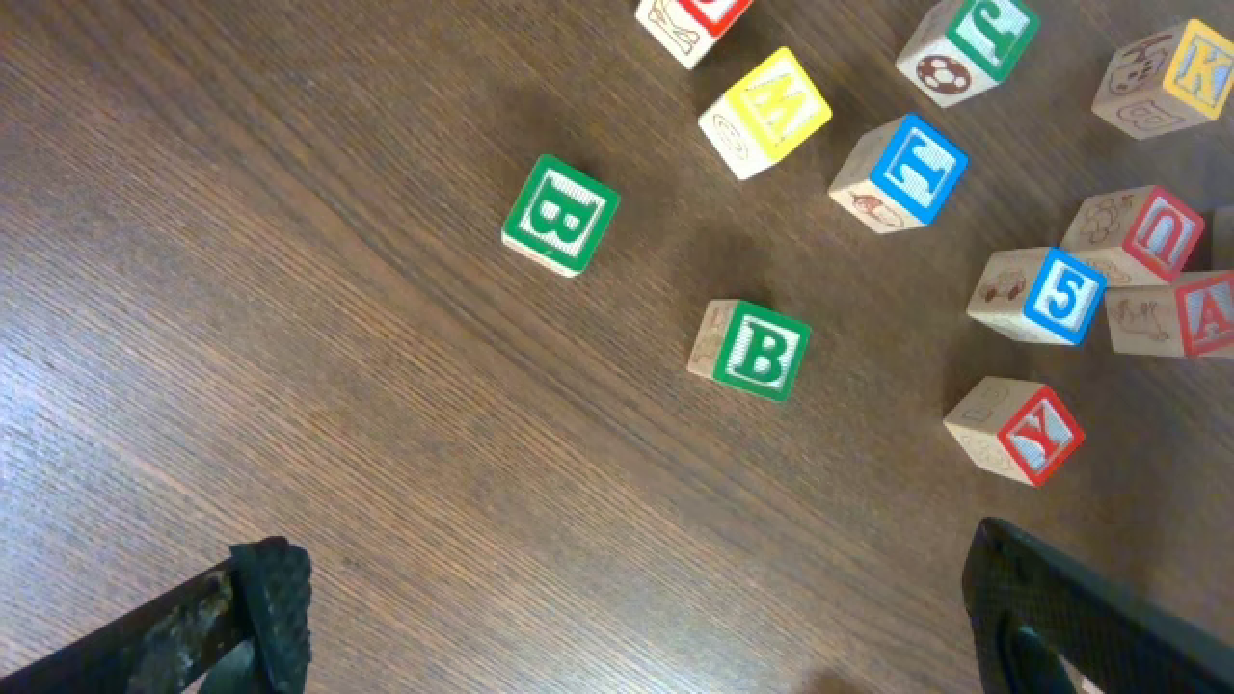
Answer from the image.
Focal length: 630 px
To line the block located at column 768, row 112 up vertically with the red-faced cube located at column 1017, row 432 in the picture, must the block located at column 768, row 112 slide to the right? Yes.
If the red-faced cube located at column 1017, row 432 and the block located at column 768, row 112 were packed in a box in reverse order from how the photo shows them, which side would the red-faced cube located at column 1017, row 432 be on, right or left? Left.
